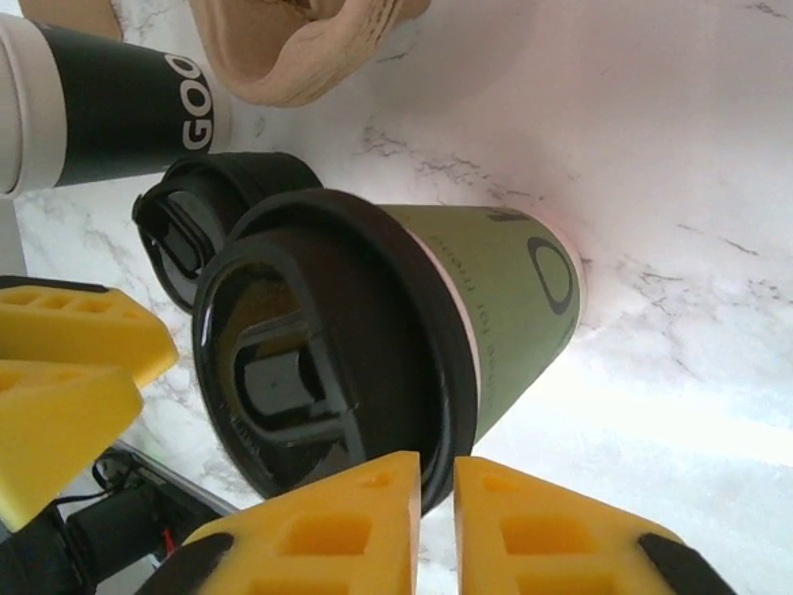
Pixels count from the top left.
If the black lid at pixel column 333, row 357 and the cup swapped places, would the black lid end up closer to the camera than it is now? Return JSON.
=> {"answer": "no"}
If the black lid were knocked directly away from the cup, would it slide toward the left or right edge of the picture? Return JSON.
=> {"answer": "right"}
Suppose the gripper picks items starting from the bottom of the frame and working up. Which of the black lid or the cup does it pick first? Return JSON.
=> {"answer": "the black lid"}
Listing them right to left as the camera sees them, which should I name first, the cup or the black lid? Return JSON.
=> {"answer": "the black lid"}
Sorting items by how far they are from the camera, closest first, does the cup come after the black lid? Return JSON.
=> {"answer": "yes"}
